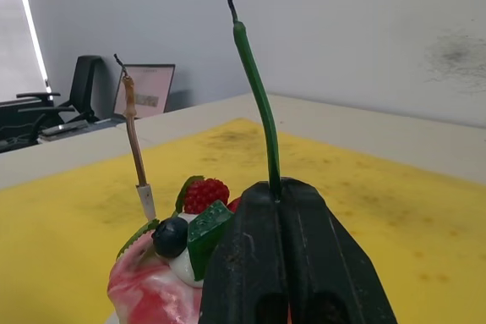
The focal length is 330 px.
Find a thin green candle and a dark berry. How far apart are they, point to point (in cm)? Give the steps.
Thin green candle: at (239, 30), depth: about 8.4 cm
Dark berry: at (169, 237), depth: about 11.8 cm
Gap in the image plane: about 6.7 cm
Depth gap = 11.8 - 8.4 = 3.4 cm
Straight-line distance = sqrt(gap in the image plane^2 + depth gap^2) = sqrt(6.7^2 + 3.4^2) = 7.5 cm
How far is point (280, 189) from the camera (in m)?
0.092
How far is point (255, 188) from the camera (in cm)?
9.0
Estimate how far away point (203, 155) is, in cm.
42.5
